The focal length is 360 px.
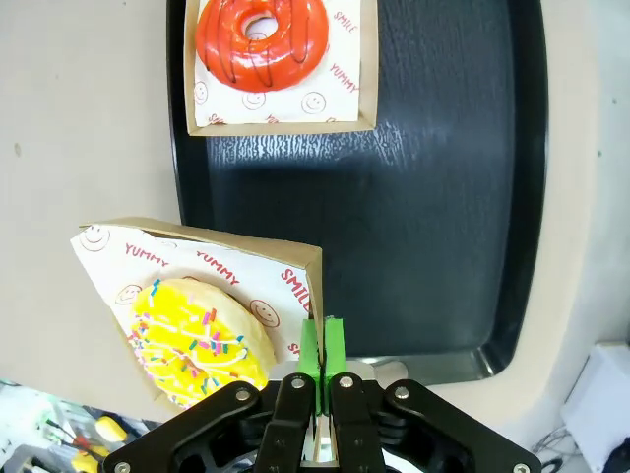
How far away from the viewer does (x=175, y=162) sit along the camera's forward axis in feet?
0.821

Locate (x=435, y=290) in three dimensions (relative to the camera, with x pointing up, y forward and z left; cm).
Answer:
(-3.9, 29.9, -10.5)

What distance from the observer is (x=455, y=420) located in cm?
8.2

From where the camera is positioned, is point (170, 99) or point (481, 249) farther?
point (481, 249)

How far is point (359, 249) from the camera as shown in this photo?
0.291 metres

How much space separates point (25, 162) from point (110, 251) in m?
0.276

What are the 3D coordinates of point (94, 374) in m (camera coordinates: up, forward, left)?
(-0.167, 0.377, 0.285)

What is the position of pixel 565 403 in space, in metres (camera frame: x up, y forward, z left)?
(-0.854, 1.455, -1.347)

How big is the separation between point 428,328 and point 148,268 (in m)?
0.251

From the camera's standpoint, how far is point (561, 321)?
0.309 meters

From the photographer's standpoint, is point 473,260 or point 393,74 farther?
point 473,260

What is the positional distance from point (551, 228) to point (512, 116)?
11.0 cm

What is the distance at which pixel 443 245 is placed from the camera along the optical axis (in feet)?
0.935

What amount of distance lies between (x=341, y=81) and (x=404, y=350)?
0.242 meters

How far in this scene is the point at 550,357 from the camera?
324mm

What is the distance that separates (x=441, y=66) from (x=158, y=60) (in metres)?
0.229

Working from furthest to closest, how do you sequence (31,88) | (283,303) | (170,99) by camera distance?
(31,88), (170,99), (283,303)

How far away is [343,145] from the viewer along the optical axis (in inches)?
10.37

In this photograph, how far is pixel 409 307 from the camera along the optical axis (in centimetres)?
30.6

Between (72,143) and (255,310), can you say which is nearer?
(255,310)

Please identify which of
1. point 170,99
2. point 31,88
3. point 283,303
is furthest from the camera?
point 31,88

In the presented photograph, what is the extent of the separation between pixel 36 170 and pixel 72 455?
2.465 ft

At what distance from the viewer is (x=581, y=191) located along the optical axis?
0.866 feet
